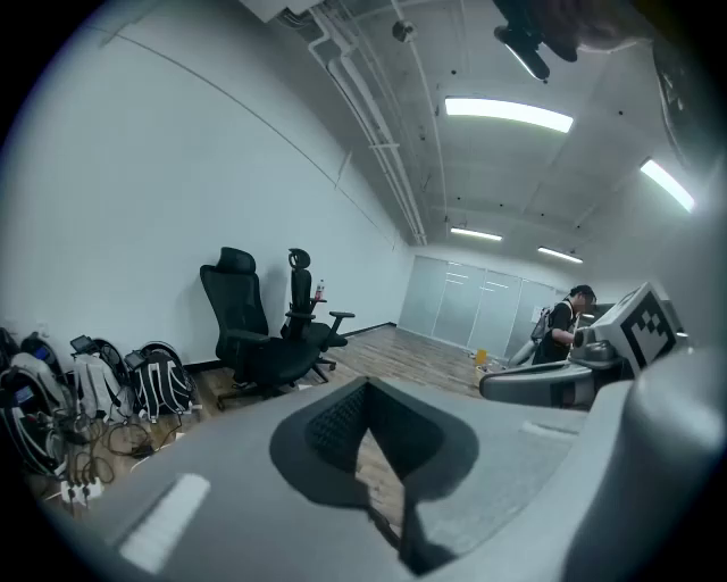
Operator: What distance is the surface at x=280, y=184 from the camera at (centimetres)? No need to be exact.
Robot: ~133 cm
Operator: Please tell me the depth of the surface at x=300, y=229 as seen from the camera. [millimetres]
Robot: ~1696 mm
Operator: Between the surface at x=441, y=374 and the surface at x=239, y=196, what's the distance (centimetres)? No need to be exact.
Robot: ~319 cm
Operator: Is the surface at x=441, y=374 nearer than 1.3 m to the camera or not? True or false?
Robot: false
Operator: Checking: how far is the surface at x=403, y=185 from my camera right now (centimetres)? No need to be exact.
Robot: ~252 cm
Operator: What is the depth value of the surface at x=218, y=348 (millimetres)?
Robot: ~818 mm
